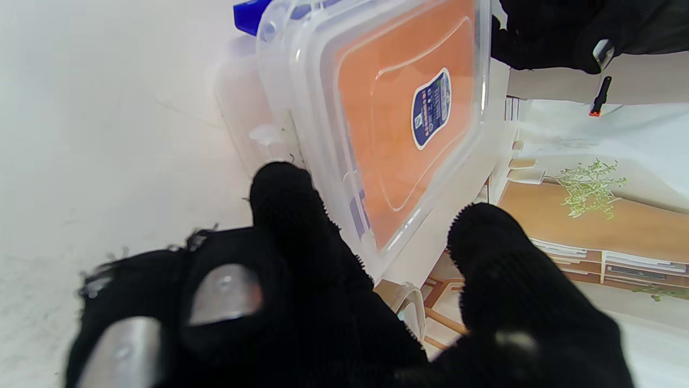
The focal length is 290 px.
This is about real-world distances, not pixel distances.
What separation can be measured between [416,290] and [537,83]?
0.92 meters

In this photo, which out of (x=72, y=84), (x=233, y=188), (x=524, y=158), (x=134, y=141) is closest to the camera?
(x=72, y=84)

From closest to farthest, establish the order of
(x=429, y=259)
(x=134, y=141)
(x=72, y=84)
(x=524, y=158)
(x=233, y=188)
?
(x=72, y=84), (x=134, y=141), (x=233, y=188), (x=429, y=259), (x=524, y=158)

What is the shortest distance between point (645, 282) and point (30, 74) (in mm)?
778

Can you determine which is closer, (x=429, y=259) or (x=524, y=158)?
(x=429, y=259)

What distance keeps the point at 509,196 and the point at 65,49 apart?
2.725 ft

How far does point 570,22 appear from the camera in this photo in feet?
0.66

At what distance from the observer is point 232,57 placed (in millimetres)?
158

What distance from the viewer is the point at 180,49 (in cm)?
13.8

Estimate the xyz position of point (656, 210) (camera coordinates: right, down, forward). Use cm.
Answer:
(65.3, 2.5, 58.5)

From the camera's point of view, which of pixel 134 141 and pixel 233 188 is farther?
pixel 233 188

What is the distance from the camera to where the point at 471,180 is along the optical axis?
602mm

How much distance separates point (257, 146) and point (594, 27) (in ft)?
0.68

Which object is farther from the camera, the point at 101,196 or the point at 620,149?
the point at 620,149

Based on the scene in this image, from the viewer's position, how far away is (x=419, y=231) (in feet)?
1.42

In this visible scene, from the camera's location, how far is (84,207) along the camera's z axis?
0.403 ft

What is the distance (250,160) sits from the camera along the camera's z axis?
18.1 cm

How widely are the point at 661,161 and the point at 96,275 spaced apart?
96.3cm

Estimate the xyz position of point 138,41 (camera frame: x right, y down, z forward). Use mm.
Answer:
(-84, -67, 125)

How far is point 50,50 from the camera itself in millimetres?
105

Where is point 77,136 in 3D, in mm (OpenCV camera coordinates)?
(-103, -25, 116)

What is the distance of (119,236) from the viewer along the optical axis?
0.444 feet

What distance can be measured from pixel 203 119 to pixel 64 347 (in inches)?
4.77
